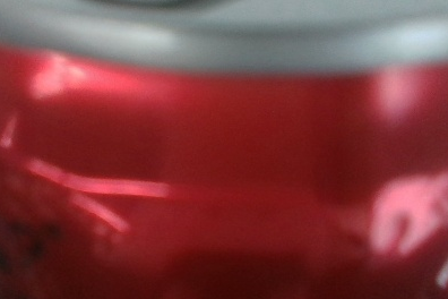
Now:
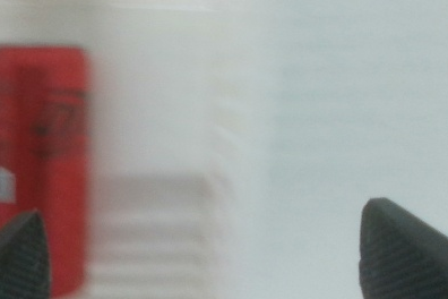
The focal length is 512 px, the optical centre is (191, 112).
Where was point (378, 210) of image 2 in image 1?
on the gripper
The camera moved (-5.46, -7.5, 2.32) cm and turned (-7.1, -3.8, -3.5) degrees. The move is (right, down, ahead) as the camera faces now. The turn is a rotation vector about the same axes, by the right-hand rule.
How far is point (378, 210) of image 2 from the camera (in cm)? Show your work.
Same point in image 1: it moves with the camera, so can't triangulate
Estimated depth: about 10.9 cm
